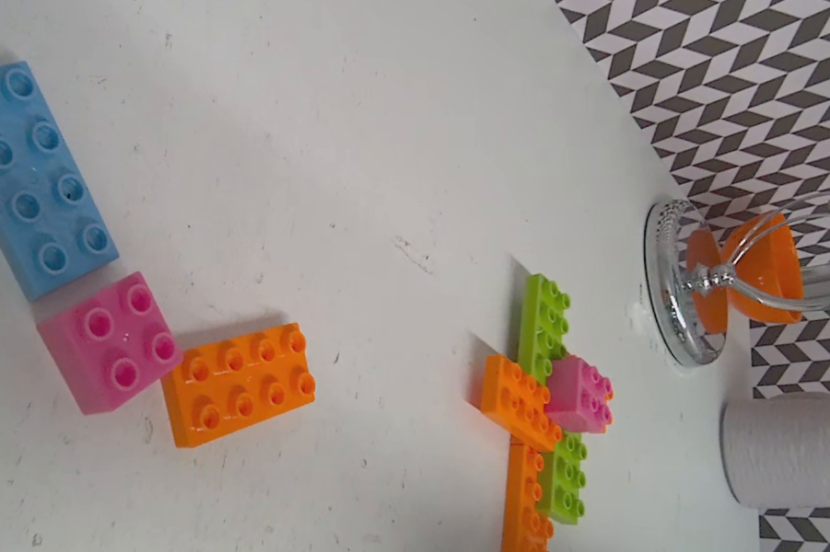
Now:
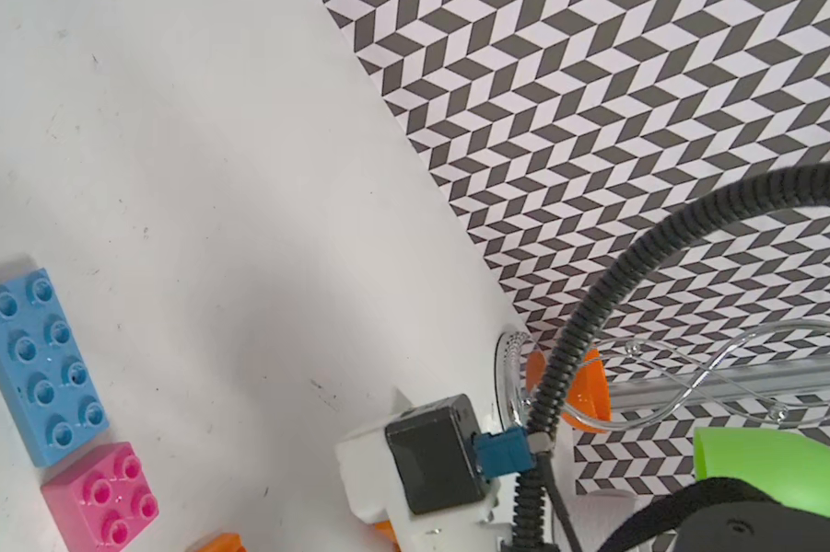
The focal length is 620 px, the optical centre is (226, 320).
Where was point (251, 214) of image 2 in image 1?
[313, 33]
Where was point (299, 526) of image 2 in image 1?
[383, 401]
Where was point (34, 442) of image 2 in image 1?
[21, 268]
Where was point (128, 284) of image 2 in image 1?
[148, 100]
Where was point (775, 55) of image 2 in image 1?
out of view
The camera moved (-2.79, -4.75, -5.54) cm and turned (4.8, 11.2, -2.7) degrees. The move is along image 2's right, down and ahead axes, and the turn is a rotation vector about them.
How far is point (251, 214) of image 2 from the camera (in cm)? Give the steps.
Match in image 1: (313, 33)
Lens distortion: small, but non-square pixels can throw off triangulation
Estimated depth ≈ 38.2 cm
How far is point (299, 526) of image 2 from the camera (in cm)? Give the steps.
Match in image 1: (383, 401)
Lens distortion: small, but non-square pixels can throw off triangulation
Estimated depth ≈ 36.1 cm
